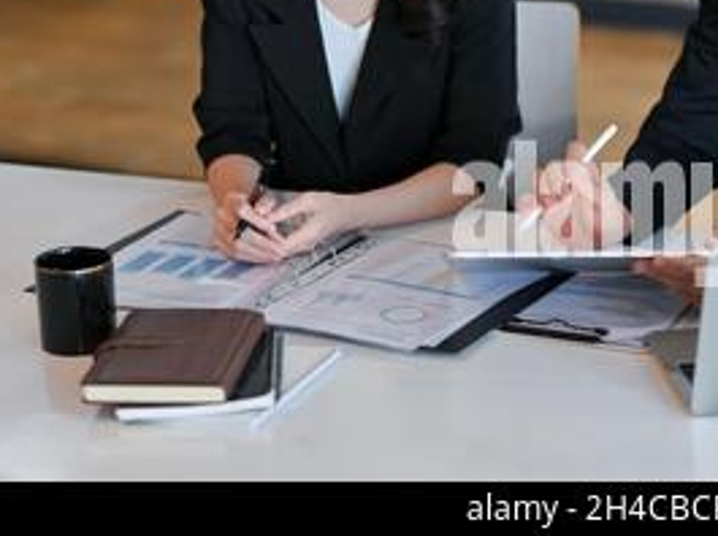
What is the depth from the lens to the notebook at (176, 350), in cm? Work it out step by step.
Opposite edges: (93, 354), (256, 353)
Actual size across the view ≈ 15.9 cm
Size in the image = √((256 - 93)² + (354 - 353)²) = 163 px
Focal length ≈ 1780 px
Distance from the camera = focal length · actual size / size in the image = 1780 · 15.9 / 163 = 173.6 cm
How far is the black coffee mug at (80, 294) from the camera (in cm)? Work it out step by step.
Opposite edges: (74, 245), (74, 356)
Actual size across the view ≈ 11.5 cm
Size in the image = 356 - 245 = 111 px
Distance from the camera = focal length · actual size / size in the image = 1780 · 11.5 / 111 = 184.4 cm
